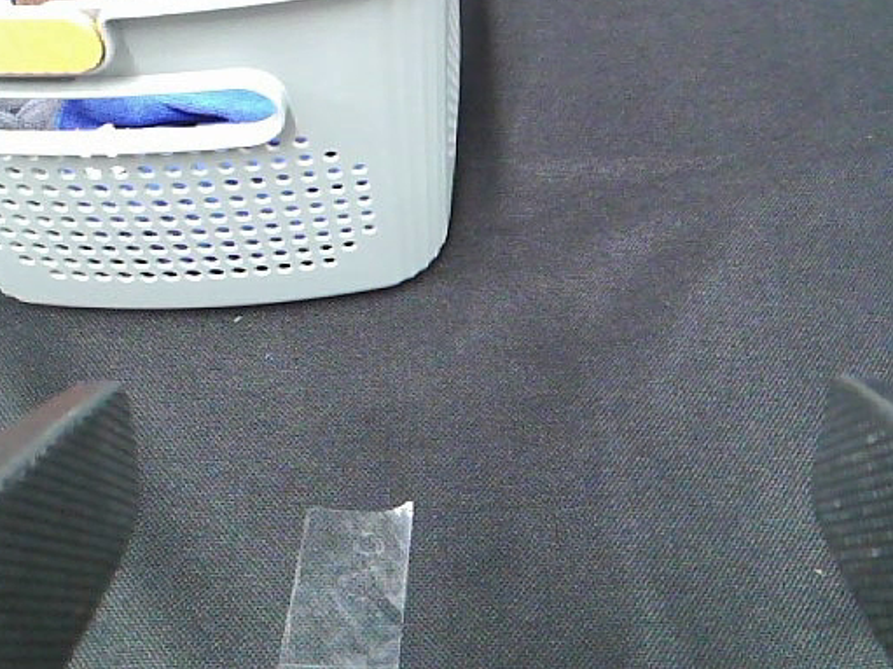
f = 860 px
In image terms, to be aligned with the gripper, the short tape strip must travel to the right.
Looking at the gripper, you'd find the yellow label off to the left in this shot.
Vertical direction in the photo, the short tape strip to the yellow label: up.
